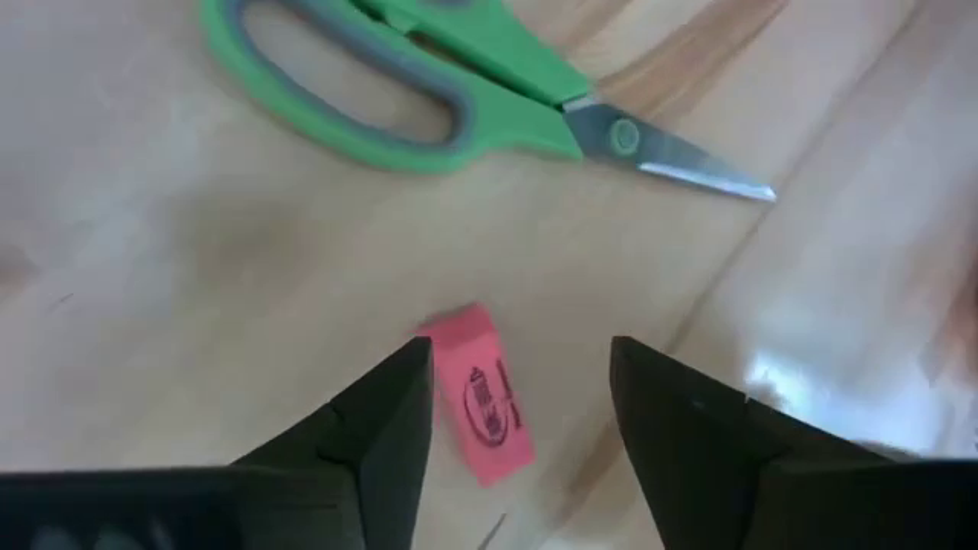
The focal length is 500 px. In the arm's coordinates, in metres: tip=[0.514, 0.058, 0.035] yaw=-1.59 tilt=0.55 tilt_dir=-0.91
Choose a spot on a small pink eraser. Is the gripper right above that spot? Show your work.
Small pink eraser: at (485, 404)
Spot straight below the gripper: (473, 337)
Error right in the image ~ 0.004 m
Error up in the image ~ -0.020 m
Image right, in the arm's axes = (cos(yaw), sin(yaw)) = (cos(-1.59), sin(-1.59)) = (-0.019, -1.000)
Image up, in the arm's axes = (-sin(yaw), cos(yaw)) = (1.000, -0.019)
Move = error right * image right + error up * image up = 0.004 * (-0.019, -1.000) + (-0.020) * (1.000, -0.019) = (-0.020, -0.004) m
Target = tip + move = (0.514, 0.058) + (-0.020, -0.004) = (0.494, 0.054) m
Distance to move = sqrt((-0.020)**2 + (-0.004)**2) = 0.02040 m
Lined up (within 0.02 m)? 0.02040 >= 0.02, so no
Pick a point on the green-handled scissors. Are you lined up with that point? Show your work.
Green-handled scissors: at (445, 77)
Spot straight below the gripper: (473, 337)
Error right in the image ~ -0.009 m
Error up in the image ~ 0.069 m
Image right, in the arm's axes = (cos(yaw), sin(yaw)) = (cos(-1.59), sin(-1.59)) = (-0.019, -1.000)
Image up, in the arm's axes = (-sin(yaw), cos(yaw)) = (1.000, -0.019)
Move = error right * image right + error up * image up = -0.009 * (-0.019, -1.000) + 0.069 * (1.000, -0.019) = (0.069, 0.008) m
Target = tip + move = (0.514, 0.058) + (0.069, 0.008) = (0.583, 0.066) m
Distance to move = sqrt(0.069**2 + 0.008**2) = 0.069 m
Lined up (within 0.02 m)? 0.069 >= 0.02, so no
